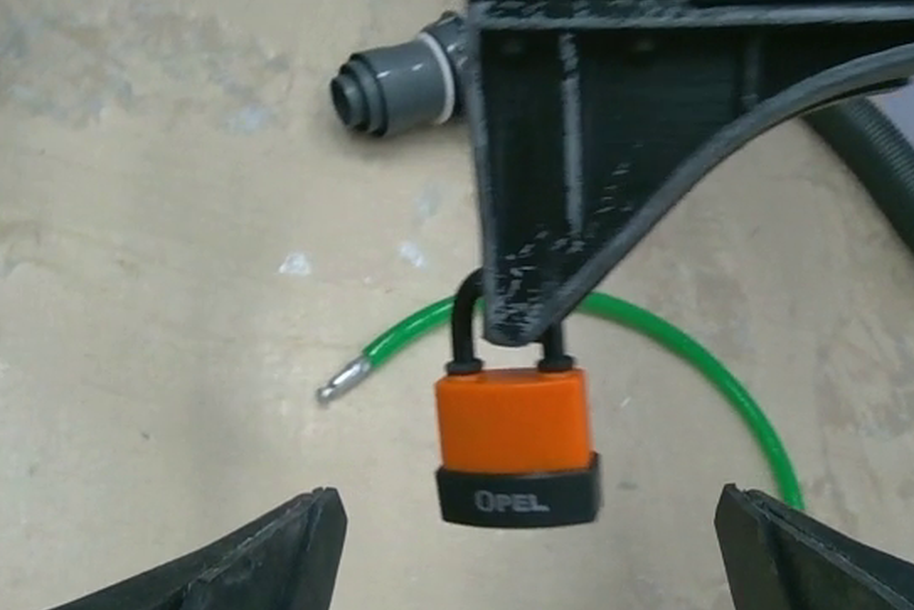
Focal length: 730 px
The camera sees the lock located at [515, 479] at a depth of 198 mm.
The left-right offset of the lock located at [515, 479] with respect to the end effector is 5 mm to the left.
